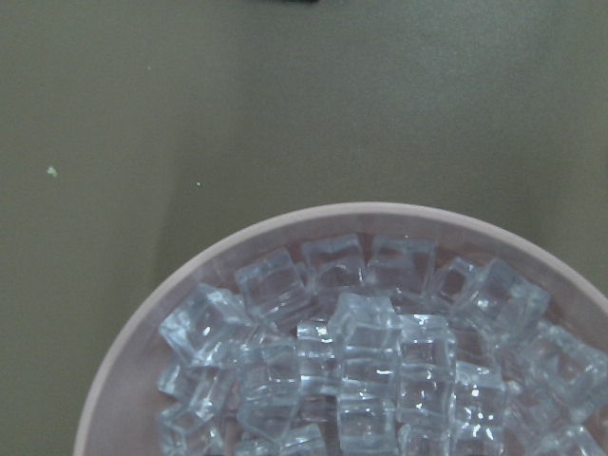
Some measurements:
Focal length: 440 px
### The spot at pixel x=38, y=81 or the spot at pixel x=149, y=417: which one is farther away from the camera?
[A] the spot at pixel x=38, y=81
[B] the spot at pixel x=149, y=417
A

